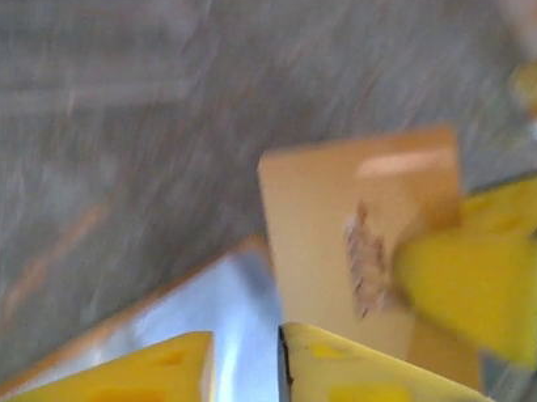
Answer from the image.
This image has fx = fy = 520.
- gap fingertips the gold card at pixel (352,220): 6cm.
